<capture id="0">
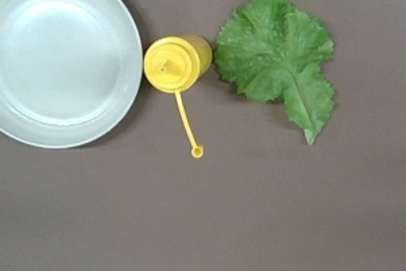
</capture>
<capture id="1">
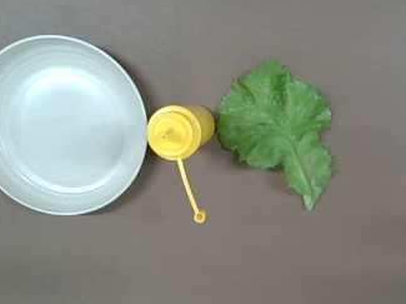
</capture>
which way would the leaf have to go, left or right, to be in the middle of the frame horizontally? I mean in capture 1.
Left.

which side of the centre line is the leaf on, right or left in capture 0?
Right.

